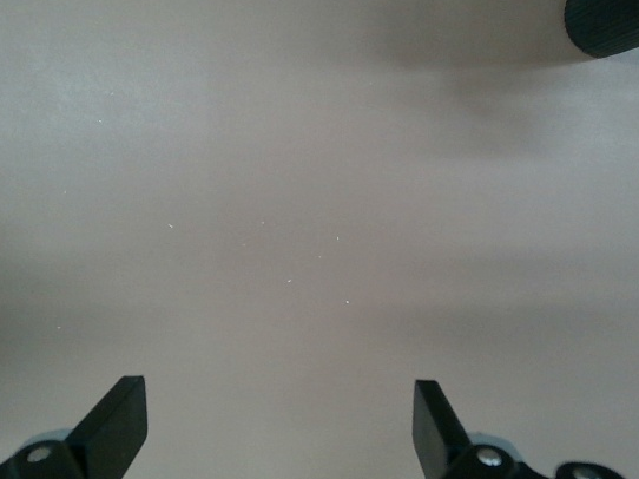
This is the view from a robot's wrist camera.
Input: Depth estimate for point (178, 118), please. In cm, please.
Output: 52.2
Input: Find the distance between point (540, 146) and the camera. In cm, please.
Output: 53.3
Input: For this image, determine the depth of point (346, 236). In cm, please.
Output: 55.0
